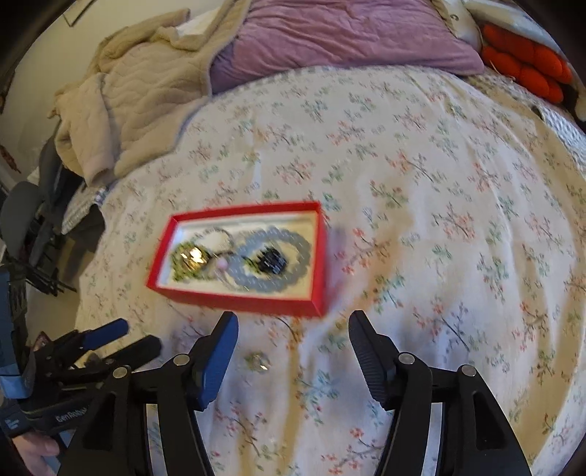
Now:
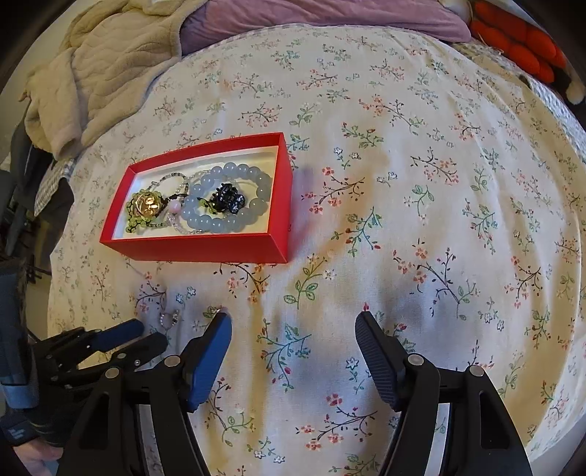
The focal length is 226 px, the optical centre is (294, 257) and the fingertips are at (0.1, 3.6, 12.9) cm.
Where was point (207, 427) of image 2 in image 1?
[240, 453]
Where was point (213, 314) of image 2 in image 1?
[254, 358]
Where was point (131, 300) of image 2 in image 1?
[171, 338]
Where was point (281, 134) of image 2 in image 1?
[318, 203]
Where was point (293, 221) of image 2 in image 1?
[327, 278]
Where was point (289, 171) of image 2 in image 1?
[324, 233]
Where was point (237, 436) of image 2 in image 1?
[269, 461]
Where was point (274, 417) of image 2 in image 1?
[303, 446]
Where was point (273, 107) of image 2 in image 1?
[306, 163]
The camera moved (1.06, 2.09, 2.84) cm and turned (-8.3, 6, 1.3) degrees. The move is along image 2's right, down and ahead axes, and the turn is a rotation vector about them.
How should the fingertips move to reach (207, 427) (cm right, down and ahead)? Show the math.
Same point in image 1: (240, 453)
Lens distortion: too large to triangulate
Depth by eye ~ 14.3 cm
Right of the camera ~ -7.5 cm
Down from the camera ~ 14.6 cm
Offset = (right, down, depth) - fingertips = (-7.5, 14.6, 14.3) - (0.1, 3.6, 12.9) = (-7.6, 11.0, 1.4) cm
If I closed now, would that point be between the fingertips? no
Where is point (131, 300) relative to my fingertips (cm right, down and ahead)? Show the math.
Same point in image 1: (171, 338)
Lens distortion: too large to triangulate
Depth by eye ~ 19.4 cm
Right of the camera ~ -17.5 cm
Down from the camera ~ 4.6 cm
Offset = (right, down, depth) - fingertips = (-17.5, 4.6, 19.4) - (0.1, 3.6, 12.9) = (-17.6, 1.0, 6.5) cm
If I closed now, would that point be between the fingertips? no
